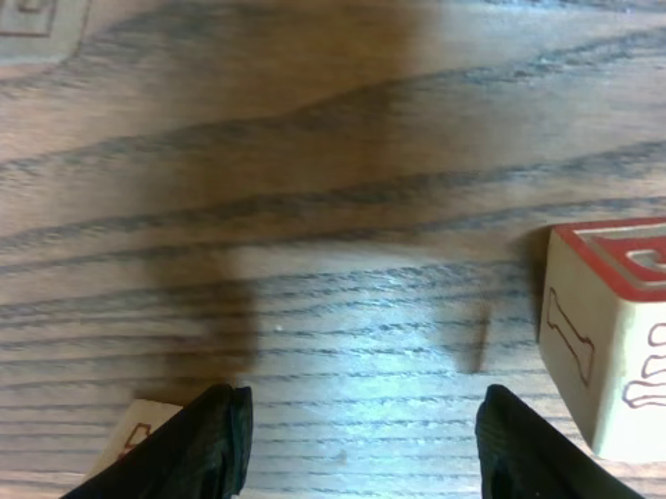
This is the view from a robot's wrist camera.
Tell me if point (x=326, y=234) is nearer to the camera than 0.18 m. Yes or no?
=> yes
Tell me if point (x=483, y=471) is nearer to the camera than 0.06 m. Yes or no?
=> no
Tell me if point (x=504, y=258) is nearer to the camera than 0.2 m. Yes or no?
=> yes
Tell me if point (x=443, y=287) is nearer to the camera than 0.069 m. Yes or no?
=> no
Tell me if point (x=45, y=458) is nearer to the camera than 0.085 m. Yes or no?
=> no
